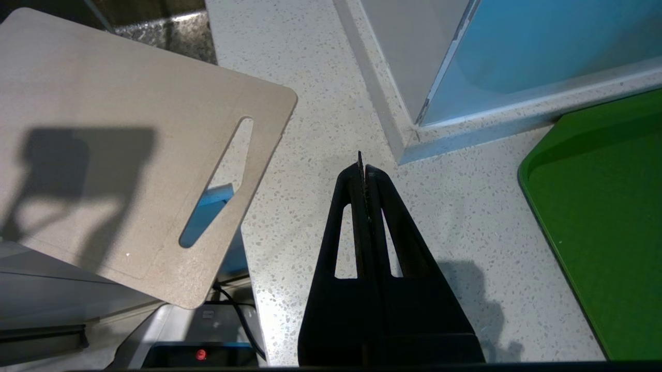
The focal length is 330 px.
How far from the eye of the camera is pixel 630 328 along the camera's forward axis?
30.1cm

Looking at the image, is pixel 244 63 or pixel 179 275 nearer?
pixel 179 275

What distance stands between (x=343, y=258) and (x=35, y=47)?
0.420m

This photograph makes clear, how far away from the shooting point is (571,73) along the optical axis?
0.338 meters

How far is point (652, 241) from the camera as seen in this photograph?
0.338m

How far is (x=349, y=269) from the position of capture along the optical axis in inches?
12.25

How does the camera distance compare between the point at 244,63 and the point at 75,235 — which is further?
the point at 244,63

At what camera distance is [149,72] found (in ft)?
1.227

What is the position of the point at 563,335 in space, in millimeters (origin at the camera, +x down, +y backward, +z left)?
(140, -304, -216)

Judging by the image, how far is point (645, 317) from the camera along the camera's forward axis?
0.305 metres

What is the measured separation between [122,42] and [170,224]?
233mm

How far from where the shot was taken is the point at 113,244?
30.5 cm

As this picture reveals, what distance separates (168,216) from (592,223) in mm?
439

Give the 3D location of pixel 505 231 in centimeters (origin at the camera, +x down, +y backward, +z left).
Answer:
(4.7, -34.3, -18.1)

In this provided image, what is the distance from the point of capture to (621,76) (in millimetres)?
379

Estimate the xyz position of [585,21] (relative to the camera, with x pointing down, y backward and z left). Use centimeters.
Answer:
(-13.7, -27.2, -21.1)

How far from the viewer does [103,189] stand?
32.6 cm

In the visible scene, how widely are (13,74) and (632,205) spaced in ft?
2.282

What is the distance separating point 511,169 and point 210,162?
0.335m

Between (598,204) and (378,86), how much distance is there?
27.5 centimetres
